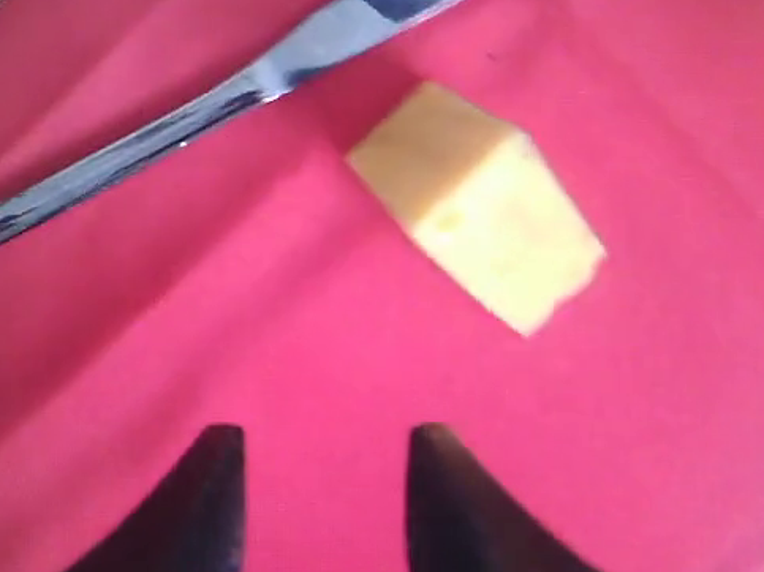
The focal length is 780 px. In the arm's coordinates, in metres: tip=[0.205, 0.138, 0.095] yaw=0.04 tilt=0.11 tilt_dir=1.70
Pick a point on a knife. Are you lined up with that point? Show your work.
Knife: at (249, 82)
Spot straight below the gripper: (326, 290)
Gap right in the picture ≈ -0.023 m
Gap up in the picture ≈ 0.057 m
Picture right, in the arm's axes = (cos(yaw), sin(yaw)) = (cos(0.04), sin(0.04)) = (0.999, 0.040)
Picture up, in the arm's axes = (-sin(yaw), cos(yaw)) = (-0.040, 0.999)
Move = gap right * picture right + gap up * picture up = -0.023 * (0.999, 0.040) + 0.057 * (-0.040, 0.999) = (-0.025, 0.056) m
Goal = tip + move = (0.205, 0.138) + (-0.025, 0.056) = (0.180, 0.194) m
Length of the move = sqrt((-0.025)^2 + 0.056^2) = 0.061 m
Lined up (within 0.02 m)? 0.061 >= 0.02, so no
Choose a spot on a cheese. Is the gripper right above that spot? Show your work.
Cheese: at (483, 207)
Spot straight below the gripper: (326, 290)
Gap right in the picture ≈ 0.035 m
Gap up in the picture ≈ 0.032 m
Picture right, in the arm's axes = (cos(yaw), sin(yaw)) = (cos(0.04), sin(0.04)) = (0.999, 0.040)
Picture up, in the arm's axes = (-sin(yaw), cos(yaw)) = (-0.040, 0.999)
Move = gap right * picture right + gap up * picture up = 0.035 * (0.999, 0.040) + 0.032 * (-0.040, 0.999) = (0.034, 0.033) m
Goal = tip + move = (0.205, 0.138) + (0.034, 0.033) = (0.239, 0.171) m
Length of the move = sqrt(0.034^2 + 0.033^2) = 0.047 m
Lined up (within 0.02 m)? 0.047 >= 0.02, so no
